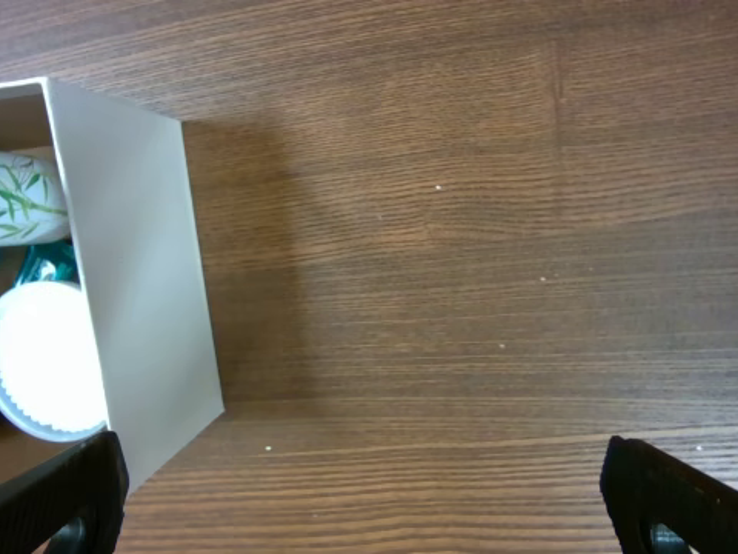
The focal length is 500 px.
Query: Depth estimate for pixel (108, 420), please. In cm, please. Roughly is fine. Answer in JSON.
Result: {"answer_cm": 22}
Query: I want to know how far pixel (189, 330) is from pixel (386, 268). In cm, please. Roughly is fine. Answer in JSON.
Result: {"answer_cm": 12}
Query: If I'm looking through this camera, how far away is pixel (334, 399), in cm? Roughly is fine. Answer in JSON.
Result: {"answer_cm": 31}
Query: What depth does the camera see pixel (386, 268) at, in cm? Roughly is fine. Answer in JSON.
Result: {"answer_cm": 29}
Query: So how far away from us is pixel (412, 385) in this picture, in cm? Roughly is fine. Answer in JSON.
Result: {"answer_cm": 30}
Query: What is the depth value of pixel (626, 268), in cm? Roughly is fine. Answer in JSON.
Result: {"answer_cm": 27}
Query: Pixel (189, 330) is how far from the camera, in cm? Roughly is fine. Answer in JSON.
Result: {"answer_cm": 29}
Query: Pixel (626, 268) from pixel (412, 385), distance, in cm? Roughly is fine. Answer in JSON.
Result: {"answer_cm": 14}
